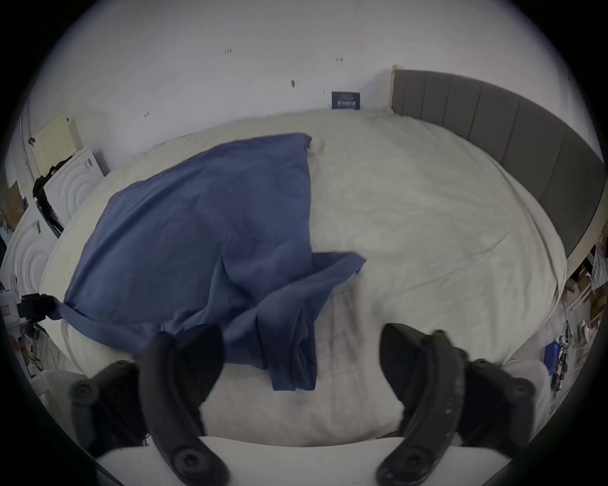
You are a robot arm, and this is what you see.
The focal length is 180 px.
**Question:** Depth of the surface at [370, 287] from the viewer?
**Answer:** 16.0cm

**Question:** What is the Euclidean distance between the surface at [395, 104] and the surface at [437, 279]?
**Answer:** 106.8cm

**Question:** Range to the surface at [437, 279]?
**Answer:** 15.7cm

**Question:** For this image, determine the depth of the surface at [213, 162].
**Answer:** 33.9cm

**Question:** Depth-wise, which is further back, the surface at [340, 114] or the surface at [203, 191]?
**Answer:** the surface at [340, 114]

**Question:** Which one is deeper in the image, the surface at [395, 104] or the surface at [199, 308]?
**Answer:** the surface at [395, 104]

**Question:** In three-dimensional space, how far apart are the surface at [370, 287] and the surface at [213, 162]?
**Answer:** 38.6cm

